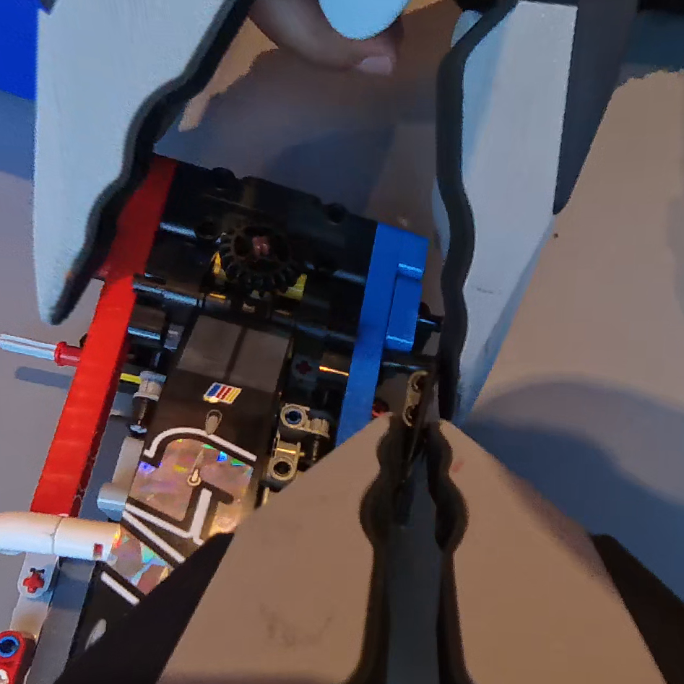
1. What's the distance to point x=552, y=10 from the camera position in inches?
5.4
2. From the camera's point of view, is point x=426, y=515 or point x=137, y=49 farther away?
point x=426, y=515
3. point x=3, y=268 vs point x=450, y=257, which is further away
point x=3, y=268
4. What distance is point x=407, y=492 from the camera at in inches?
5.5
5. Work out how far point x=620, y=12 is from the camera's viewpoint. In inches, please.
5.4
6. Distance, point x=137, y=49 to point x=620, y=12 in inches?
3.9
